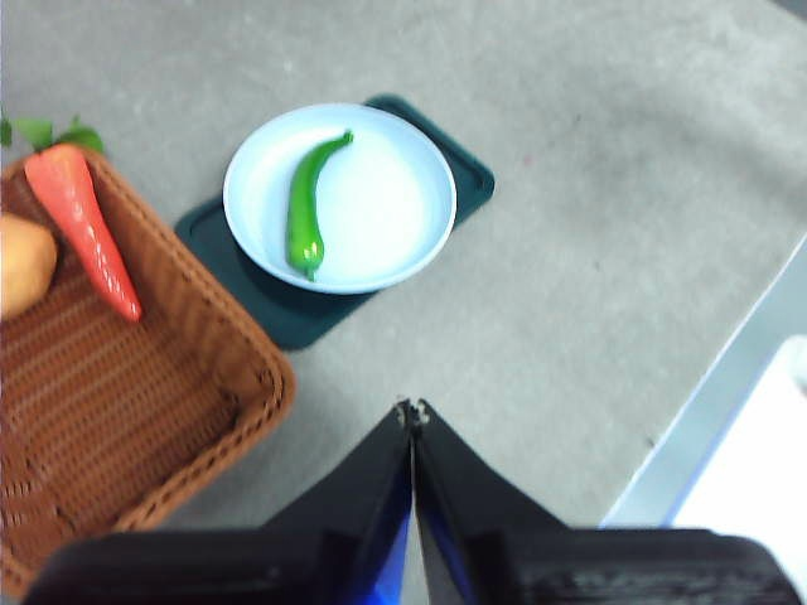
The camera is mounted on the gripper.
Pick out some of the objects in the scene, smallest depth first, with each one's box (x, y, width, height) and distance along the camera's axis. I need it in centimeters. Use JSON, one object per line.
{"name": "brown wicker basket", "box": [0, 151, 295, 445], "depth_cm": 40.4}
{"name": "yellow potato", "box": [0, 213, 57, 107], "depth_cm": 41.0}
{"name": "red chili pepper", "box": [24, 144, 117, 177], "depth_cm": 42.3}
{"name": "dark green tray", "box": [175, 95, 319, 254], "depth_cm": 46.8}
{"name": "green chili pepper", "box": [286, 130, 67, 151], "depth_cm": 47.5}
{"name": "white plate", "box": [223, 103, 233, 191], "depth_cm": 53.7}

